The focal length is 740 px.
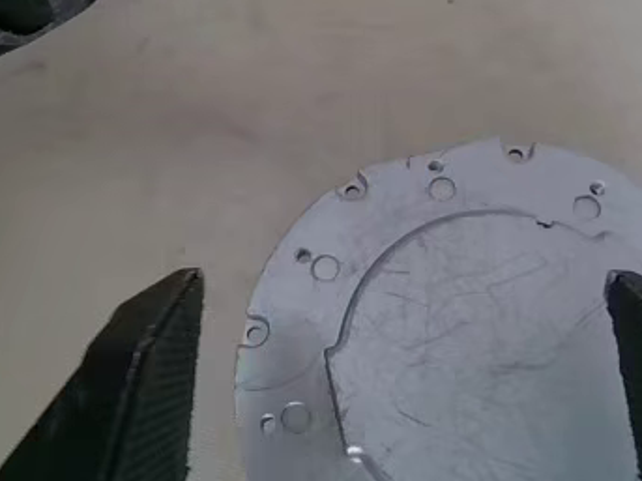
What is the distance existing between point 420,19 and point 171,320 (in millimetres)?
177

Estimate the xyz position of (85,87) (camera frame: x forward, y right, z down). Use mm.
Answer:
(235, -76, -50)

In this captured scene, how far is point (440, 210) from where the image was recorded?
141 millimetres

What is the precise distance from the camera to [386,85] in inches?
8.94

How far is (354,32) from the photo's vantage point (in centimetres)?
23.7

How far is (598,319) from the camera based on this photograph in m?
0.130

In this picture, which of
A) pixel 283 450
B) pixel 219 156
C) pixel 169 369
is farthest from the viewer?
pixel 219 156

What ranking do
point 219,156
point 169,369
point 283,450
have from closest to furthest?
point 169,369 → point 283,450 → point 219,156

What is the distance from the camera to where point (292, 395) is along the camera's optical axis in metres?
0.131

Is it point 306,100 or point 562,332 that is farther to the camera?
point 306,100

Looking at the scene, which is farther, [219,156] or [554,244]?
[219,156]

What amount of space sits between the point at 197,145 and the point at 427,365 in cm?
11.8

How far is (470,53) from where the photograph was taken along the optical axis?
0.756 ft

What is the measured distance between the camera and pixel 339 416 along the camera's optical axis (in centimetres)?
12.8

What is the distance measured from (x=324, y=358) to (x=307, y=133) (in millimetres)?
101

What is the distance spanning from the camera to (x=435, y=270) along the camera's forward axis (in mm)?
137

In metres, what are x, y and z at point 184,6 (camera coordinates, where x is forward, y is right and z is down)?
(0.248, -0.047, -0.081)

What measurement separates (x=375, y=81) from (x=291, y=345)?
117mm

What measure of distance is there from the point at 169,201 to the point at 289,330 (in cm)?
9.2

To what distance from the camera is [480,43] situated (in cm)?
23.2

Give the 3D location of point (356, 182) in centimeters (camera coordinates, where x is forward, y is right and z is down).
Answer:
(14.6, 0.7, -1.2)

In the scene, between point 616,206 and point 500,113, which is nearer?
point 616,206

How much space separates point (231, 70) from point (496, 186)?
0.119 m
